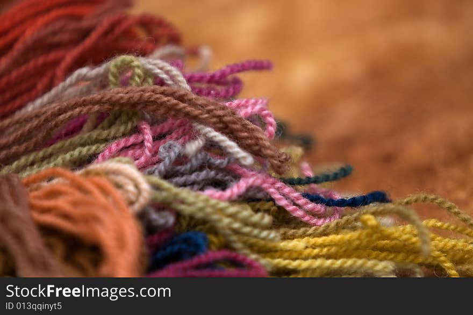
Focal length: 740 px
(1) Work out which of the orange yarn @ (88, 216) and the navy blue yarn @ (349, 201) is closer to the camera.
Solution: orange yarn
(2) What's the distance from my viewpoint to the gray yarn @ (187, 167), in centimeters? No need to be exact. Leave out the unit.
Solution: 25
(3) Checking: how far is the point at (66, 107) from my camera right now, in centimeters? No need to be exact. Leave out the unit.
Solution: 25
